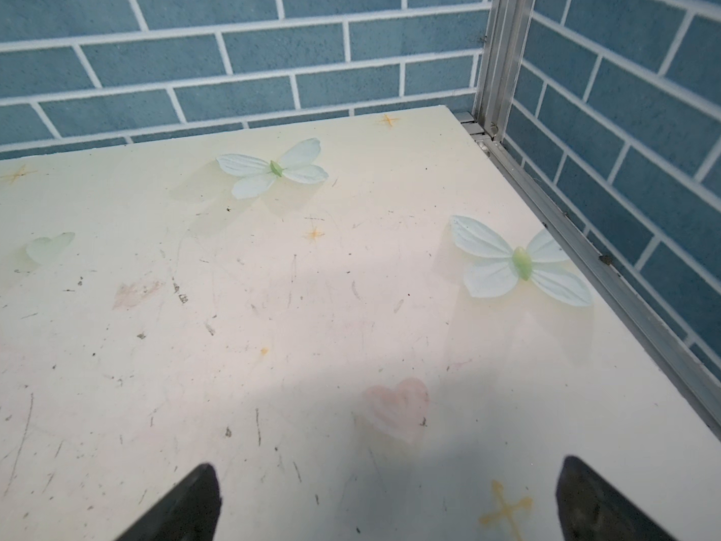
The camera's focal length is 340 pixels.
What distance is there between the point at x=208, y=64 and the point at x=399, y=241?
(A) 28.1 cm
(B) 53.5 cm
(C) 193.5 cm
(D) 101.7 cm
(A) 28.1 cm
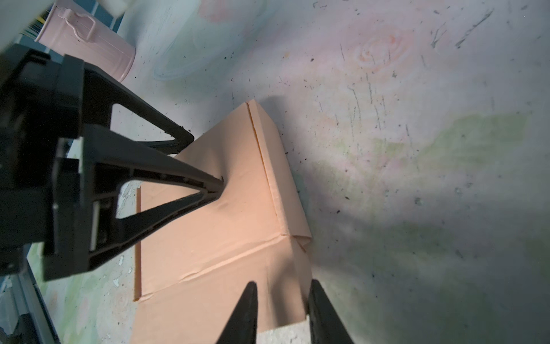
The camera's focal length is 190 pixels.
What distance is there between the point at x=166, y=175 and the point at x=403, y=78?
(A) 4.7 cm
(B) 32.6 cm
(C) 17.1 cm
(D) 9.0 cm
(C) 17.1 cm
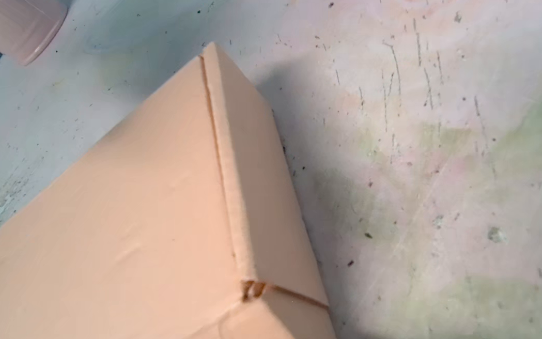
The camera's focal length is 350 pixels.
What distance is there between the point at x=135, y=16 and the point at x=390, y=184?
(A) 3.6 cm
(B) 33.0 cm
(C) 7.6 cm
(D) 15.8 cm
(B) 33.0 cm
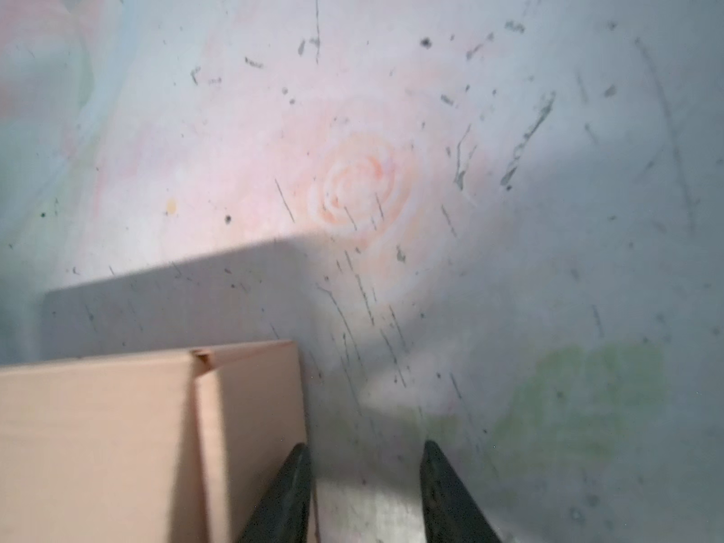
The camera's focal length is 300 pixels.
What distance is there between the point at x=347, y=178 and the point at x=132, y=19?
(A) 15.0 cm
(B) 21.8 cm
(A) 15.0 cm
